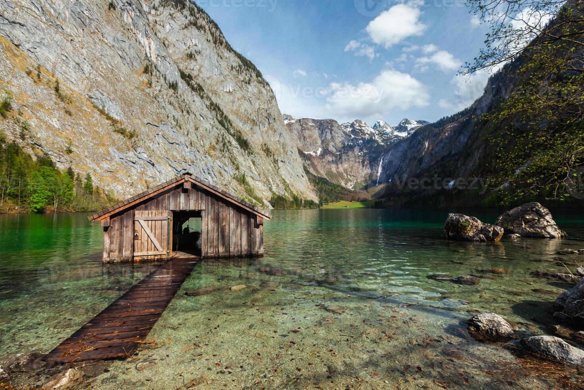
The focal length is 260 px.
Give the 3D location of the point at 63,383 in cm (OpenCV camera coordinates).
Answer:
(-476, 392, 532)

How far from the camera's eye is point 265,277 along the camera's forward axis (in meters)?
14.4

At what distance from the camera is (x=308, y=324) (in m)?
8.52

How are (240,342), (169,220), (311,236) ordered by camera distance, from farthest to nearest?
(311,236), (169,220), (240,342)

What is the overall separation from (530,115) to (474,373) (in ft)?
31.0

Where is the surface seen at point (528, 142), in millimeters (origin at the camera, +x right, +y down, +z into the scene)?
(9982, -2201, 10742)

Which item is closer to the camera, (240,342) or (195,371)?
(195,371)

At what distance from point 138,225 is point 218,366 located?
45.9 feet

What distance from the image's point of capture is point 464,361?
20.6 feet

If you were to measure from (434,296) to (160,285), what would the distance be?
12839 millimetres

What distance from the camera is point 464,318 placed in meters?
8.98

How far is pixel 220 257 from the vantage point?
18.5m

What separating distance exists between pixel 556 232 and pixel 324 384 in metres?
39.0

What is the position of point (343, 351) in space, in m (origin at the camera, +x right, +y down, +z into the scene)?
(1.37, 4.18, 6.80)

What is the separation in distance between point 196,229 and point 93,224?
20.1 meters

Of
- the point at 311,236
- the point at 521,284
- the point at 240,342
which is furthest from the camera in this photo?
the point at 311,236

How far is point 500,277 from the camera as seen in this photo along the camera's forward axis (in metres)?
14.3

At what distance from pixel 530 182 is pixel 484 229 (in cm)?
2317

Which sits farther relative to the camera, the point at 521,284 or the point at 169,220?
the point at 169,220

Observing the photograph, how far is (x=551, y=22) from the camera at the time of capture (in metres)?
9.36

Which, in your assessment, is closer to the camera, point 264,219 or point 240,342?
point 240,342

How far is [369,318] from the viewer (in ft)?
29.6

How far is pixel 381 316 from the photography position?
9180 millimetres
